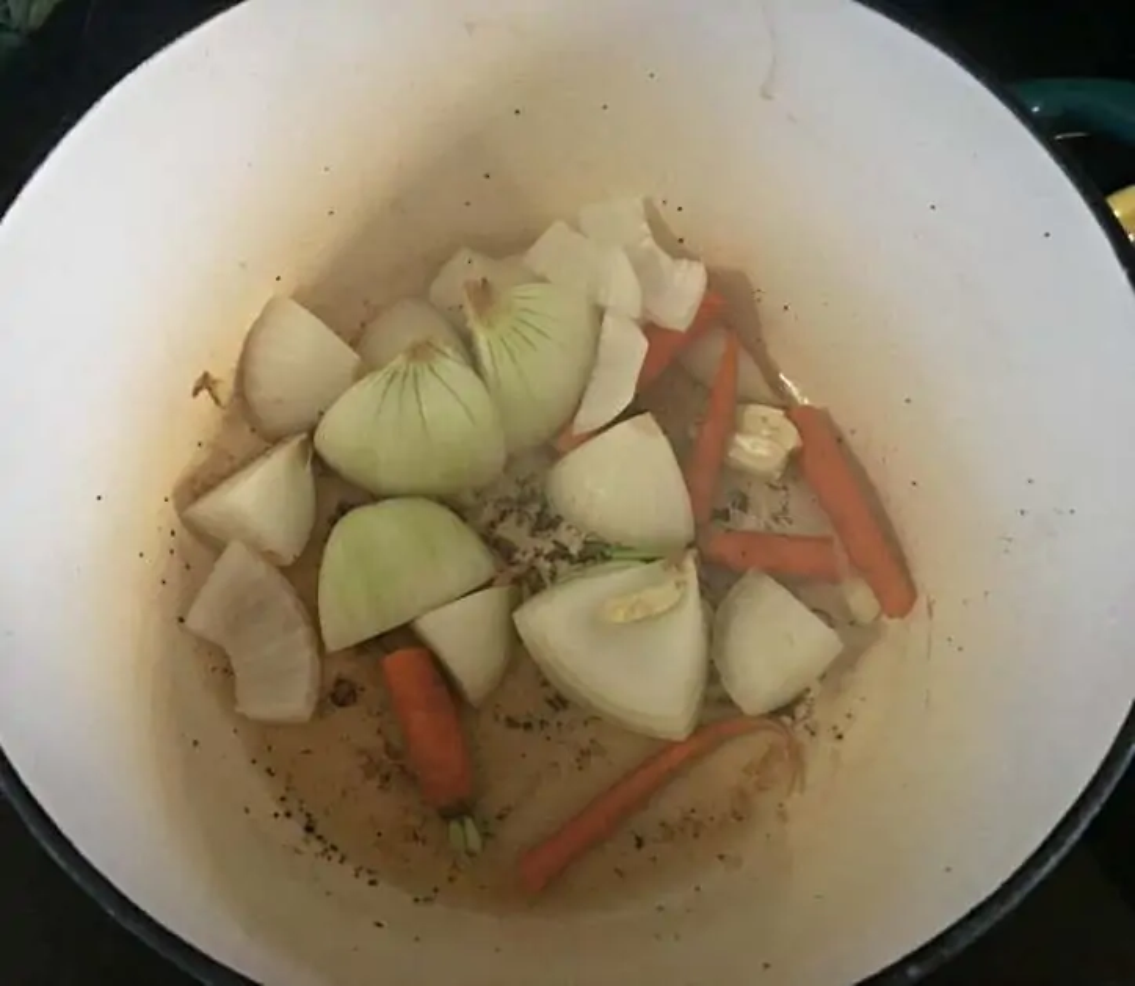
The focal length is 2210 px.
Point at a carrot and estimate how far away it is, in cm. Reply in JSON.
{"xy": [632, 798], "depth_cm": 69.3}
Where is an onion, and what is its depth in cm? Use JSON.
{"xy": [623, 651], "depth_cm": 67.8}
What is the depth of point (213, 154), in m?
0.678
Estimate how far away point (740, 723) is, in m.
0.705
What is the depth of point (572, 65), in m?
0.693
